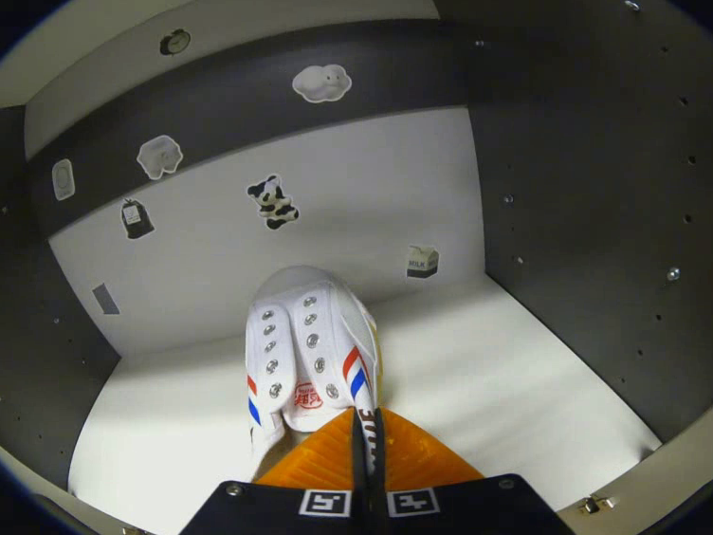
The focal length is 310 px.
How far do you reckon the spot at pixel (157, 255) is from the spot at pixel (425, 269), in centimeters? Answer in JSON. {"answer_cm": 27.3}
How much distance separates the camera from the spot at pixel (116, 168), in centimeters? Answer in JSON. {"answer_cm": 20.4}
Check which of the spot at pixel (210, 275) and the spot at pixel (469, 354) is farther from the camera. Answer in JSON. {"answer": "spot at pixel (210, 275)"}
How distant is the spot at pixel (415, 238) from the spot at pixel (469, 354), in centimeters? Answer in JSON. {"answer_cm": 13.4}
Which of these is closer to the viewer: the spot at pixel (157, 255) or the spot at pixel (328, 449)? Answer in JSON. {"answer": "spot at pixel (328, 449)"}
